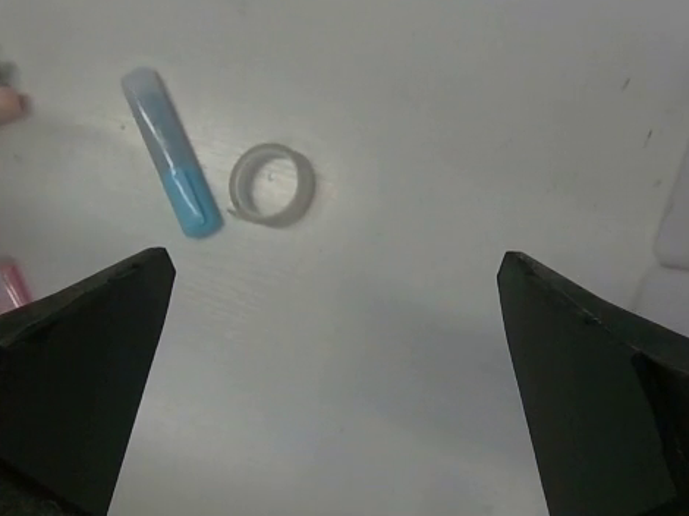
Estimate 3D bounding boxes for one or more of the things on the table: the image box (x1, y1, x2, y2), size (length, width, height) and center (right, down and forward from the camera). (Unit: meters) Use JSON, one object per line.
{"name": "blue tube", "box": [122, 67, 223, 239], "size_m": [0.119, 0.026, 0.015], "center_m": [-0.112, -0.069, 0.372]}

